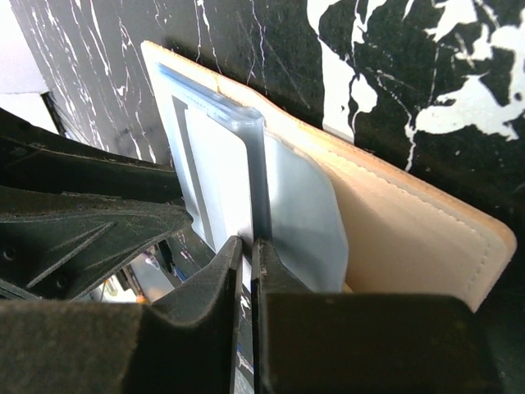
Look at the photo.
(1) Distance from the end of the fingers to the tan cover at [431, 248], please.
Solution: 3.2 in.
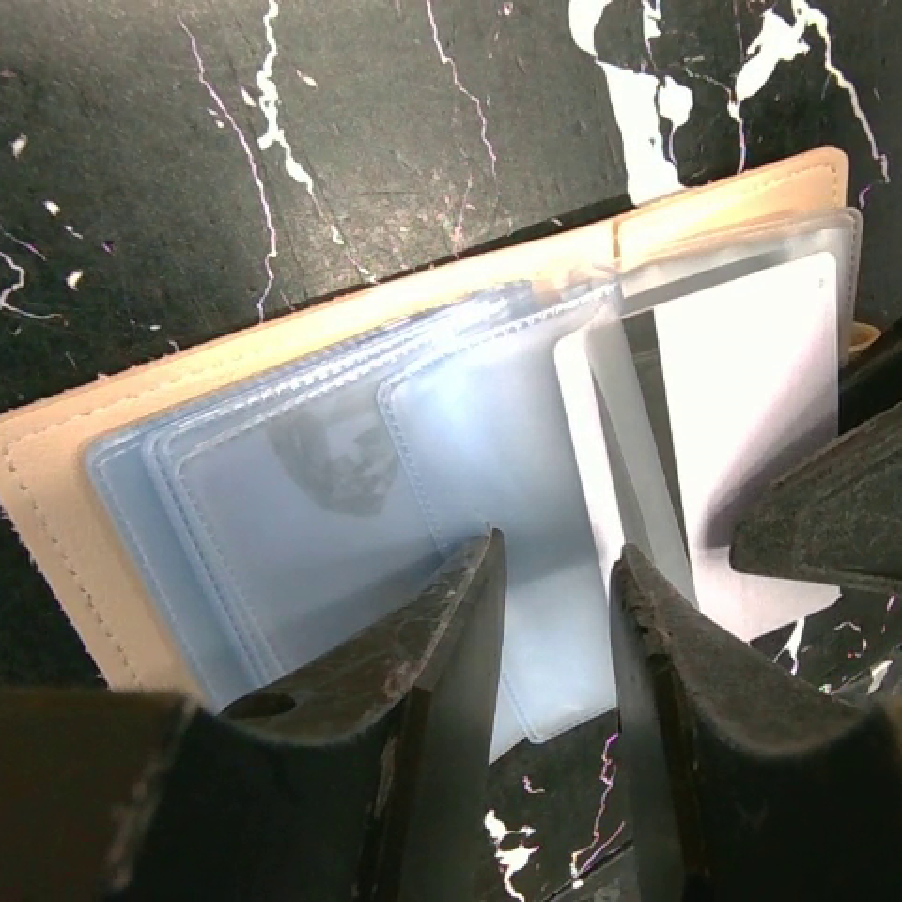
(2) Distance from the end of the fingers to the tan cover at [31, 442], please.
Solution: 3.3 in.
